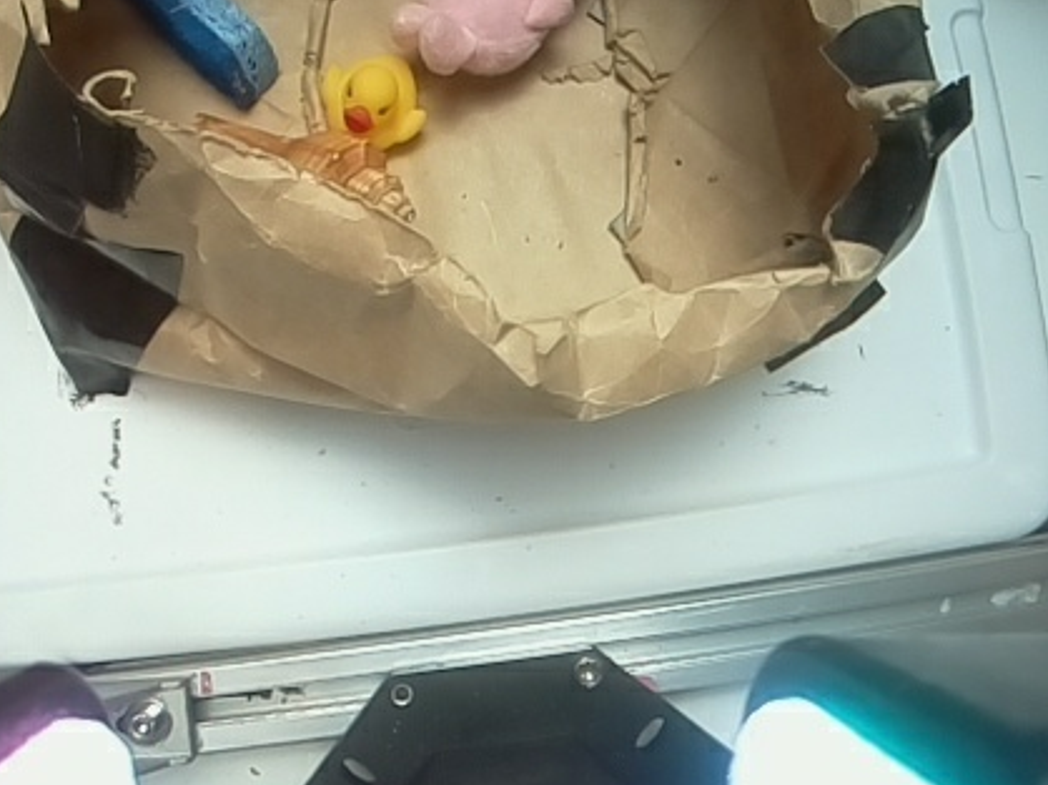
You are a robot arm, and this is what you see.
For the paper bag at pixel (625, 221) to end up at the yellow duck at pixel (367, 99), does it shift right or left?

Left.

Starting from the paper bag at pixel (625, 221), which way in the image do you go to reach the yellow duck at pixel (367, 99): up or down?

Up.

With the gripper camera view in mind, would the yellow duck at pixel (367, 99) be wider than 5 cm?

Nope.

